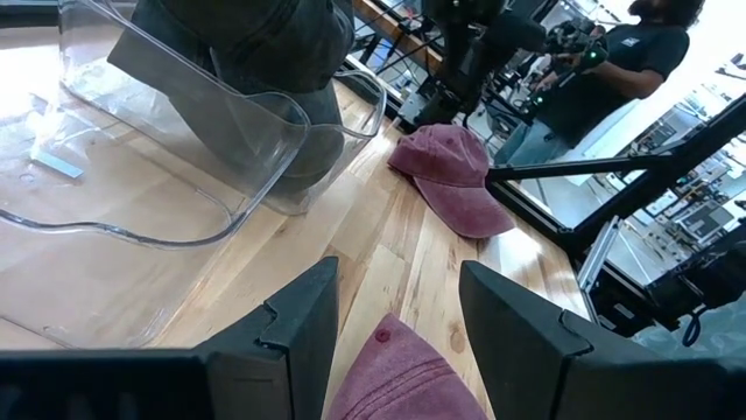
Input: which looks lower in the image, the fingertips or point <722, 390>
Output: point <722, 390>
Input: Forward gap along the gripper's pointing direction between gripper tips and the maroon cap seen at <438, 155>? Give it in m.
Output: 0.418 metres
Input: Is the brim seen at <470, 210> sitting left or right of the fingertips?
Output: right
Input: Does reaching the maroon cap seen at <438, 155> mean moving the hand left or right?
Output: right
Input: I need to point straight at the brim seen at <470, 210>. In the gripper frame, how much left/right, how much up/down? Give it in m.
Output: right: 0.118 metres, down: 0.118 metres
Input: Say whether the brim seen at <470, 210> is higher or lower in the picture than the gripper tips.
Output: higher
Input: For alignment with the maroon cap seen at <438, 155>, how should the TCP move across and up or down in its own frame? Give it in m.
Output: right: 0.075 metres, down: 0.047 metres
